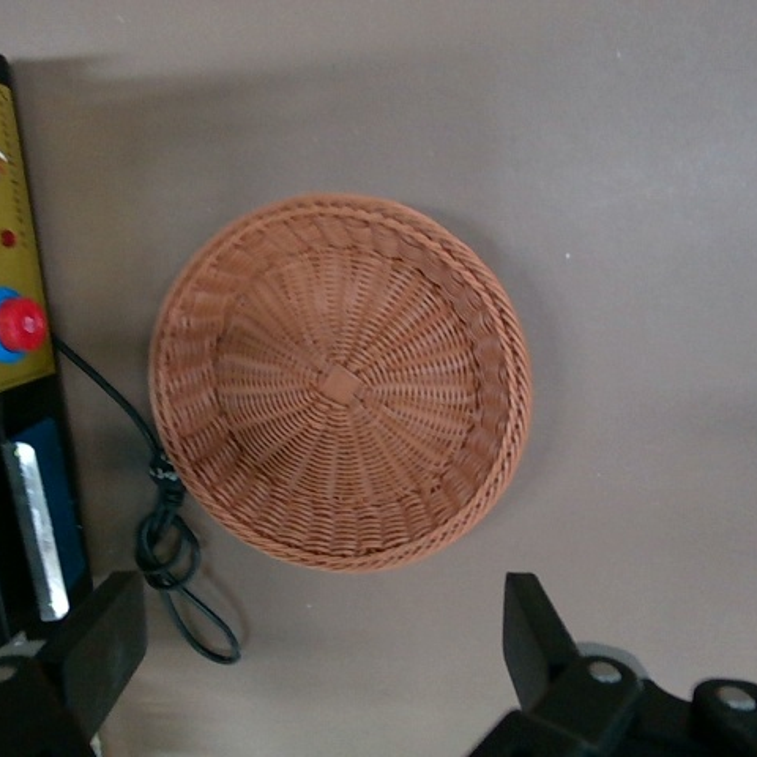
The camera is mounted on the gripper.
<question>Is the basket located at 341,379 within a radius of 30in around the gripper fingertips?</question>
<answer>yes</answer>
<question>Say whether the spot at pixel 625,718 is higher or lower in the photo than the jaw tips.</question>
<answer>lower</answer>
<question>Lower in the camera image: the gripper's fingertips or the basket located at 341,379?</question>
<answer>the gripper's fingertips</answer>
